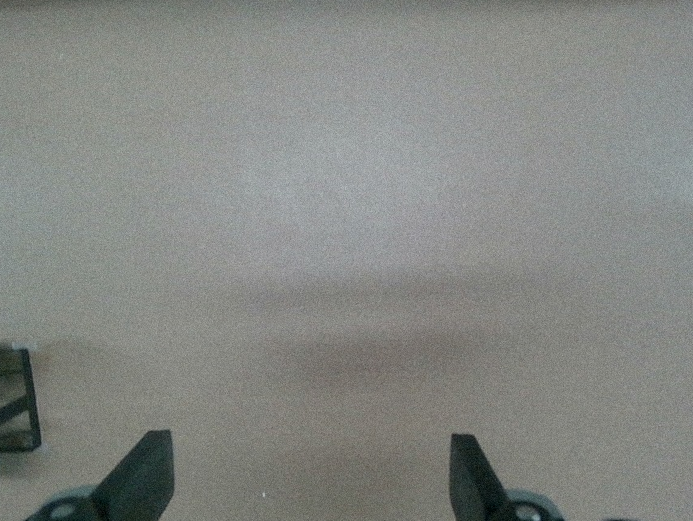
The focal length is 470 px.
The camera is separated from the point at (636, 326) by 57.7 cm.
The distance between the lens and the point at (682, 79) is 55.3 cm.
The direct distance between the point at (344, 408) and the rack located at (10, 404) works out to 39.8 cm.
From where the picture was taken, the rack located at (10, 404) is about 54.8 cm away.
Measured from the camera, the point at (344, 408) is 58.7 cm away.
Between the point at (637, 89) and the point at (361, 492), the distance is 59.7 cm.
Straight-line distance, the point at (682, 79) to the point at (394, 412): 52.5 cm.
